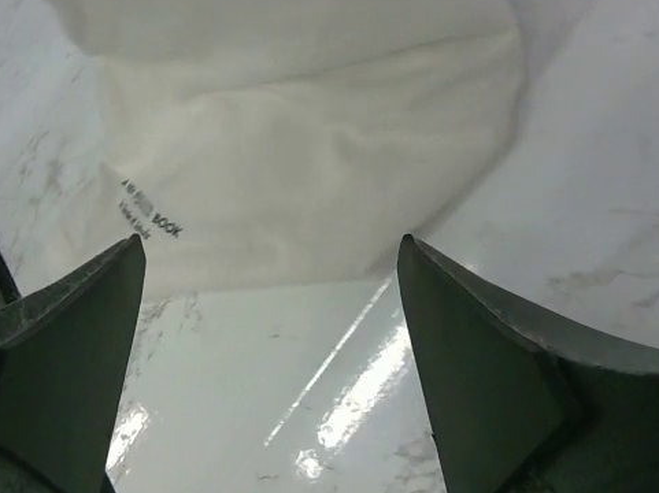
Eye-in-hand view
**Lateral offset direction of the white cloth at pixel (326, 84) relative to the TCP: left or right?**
right

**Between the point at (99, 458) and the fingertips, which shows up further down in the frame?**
the point at (99, 458)

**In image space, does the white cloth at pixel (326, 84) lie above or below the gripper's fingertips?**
above

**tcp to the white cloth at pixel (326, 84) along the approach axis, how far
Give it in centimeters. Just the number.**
13.9

